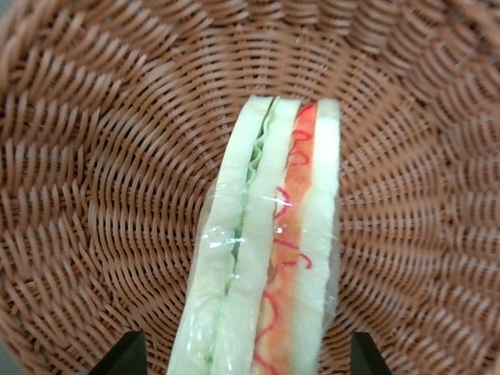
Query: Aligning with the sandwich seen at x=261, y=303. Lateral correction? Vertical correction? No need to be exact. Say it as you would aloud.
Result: Right by one centimetre, up by three centimetres
